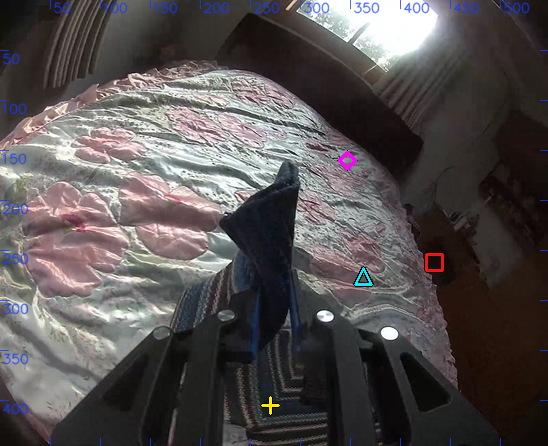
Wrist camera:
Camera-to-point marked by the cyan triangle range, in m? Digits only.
0.570
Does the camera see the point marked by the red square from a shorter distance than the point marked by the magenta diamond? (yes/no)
no
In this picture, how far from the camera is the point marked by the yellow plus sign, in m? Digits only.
0.226
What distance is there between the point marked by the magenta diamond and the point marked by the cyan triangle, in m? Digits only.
0.787
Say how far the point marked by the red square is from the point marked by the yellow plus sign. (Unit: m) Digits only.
2.072
